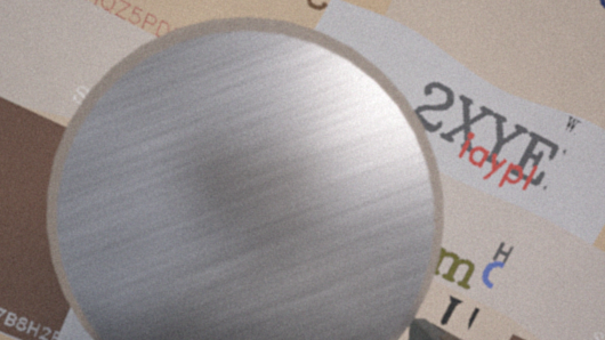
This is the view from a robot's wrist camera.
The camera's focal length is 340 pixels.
For the fingers to point straight at the can at (244, 213), how much horizontal and vertical travel is needed?
Adjust 0.5 inches left and 2.1 inches up.
Is the surface at (571, 167) leftward or rightward of the gripper?
right
the surface at (516, 53) relative to the jaws, all three axes please
Looks like 4.5 inches right, 4.8 inches up and 1.4 inches forward.
how far is the surface at (571, 167) off the gripper line vertically in the hand cam
Offset is 2.7 inches up.
How far ahead along the tool axis is the surface at (571, 167) from the TCP?
1.4 inches more.
